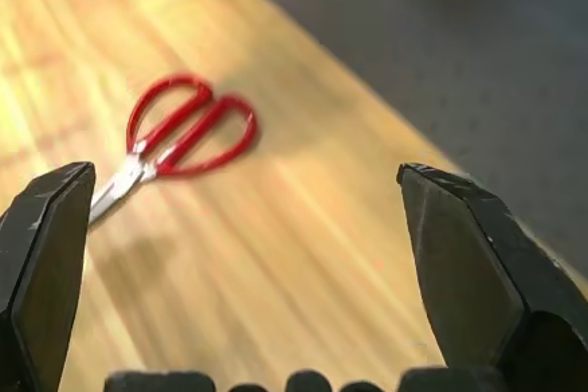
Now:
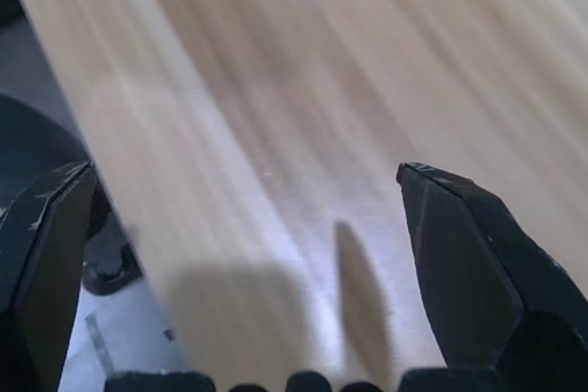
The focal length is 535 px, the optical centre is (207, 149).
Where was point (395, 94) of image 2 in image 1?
[266, 346]
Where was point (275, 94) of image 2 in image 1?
[182, 348]
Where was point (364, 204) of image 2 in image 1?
out of view
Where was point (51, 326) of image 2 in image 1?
on the gripper
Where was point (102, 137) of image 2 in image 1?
hidden
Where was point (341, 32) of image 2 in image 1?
[229, 300]
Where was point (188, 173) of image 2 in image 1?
out of view
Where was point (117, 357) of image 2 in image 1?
out of view
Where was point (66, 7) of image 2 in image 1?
hidden
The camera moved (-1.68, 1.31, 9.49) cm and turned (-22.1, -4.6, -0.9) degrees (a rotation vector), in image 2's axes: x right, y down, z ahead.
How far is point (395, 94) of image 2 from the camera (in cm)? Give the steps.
In image 1: (266, 346)
Lens distortion: small
With the camera's turn undone = (266, 346) rotated by (22.1, 4.6, 0.9) degrees = (304, 133)
Parallax in x = 304 - 395 = -91 px
Pixels from centre = 304 - 207 = 97 px
Depth = (focal length * move right - pixels from centre * move ahead) / parallax = (535 * (-1.68) - 97 * 9.49) / (-91) = (-898.8 - 920.53) / (-91) = -1819.33 / (-91) = 20.0 cm
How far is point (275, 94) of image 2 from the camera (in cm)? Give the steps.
In image 1: (182, 348)
Lens distortion: small
With the camera's turn undone = (182, 348) rotated by (22.1, 4.6, 0.9) degrees = (224, 133)
Parallax in x = 224 - 275 = -51 px
Pixels from centre = 224 - 207 = 17 px
Depth = (focal length * move right - pixels from centre * move ahead) / parallax = (535 * (-1.68) - 17 * 9.49) / (-51) = (-898.8 - 161.33) / (-51) = -1060.13 / (-51) = 20.8 cm
